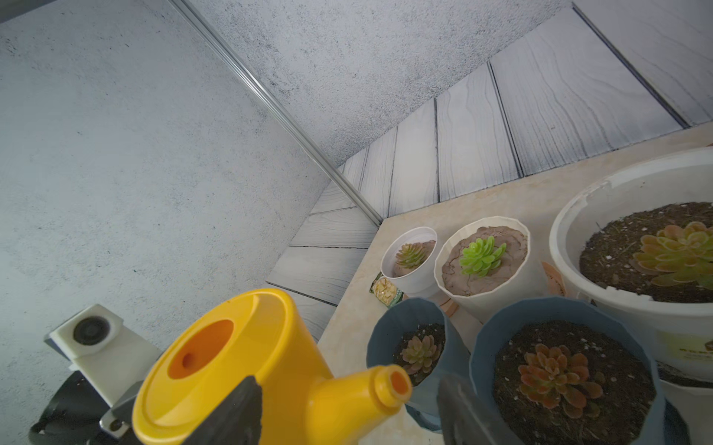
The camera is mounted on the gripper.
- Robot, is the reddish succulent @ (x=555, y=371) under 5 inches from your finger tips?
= Nope
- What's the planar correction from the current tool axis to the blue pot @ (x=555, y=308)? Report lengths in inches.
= right 8.3, down 3.5
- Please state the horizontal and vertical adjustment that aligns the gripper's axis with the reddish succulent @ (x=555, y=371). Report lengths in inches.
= right 7.3, down 4.6
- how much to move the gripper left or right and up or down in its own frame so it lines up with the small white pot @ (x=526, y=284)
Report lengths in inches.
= right 8.3, down 3.8
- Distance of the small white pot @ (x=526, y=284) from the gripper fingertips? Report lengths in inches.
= 11.7
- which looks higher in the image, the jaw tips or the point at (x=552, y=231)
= The point at (x=552, y=231)
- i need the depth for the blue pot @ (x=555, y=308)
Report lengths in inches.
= 10.2
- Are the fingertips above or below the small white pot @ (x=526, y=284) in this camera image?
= Below
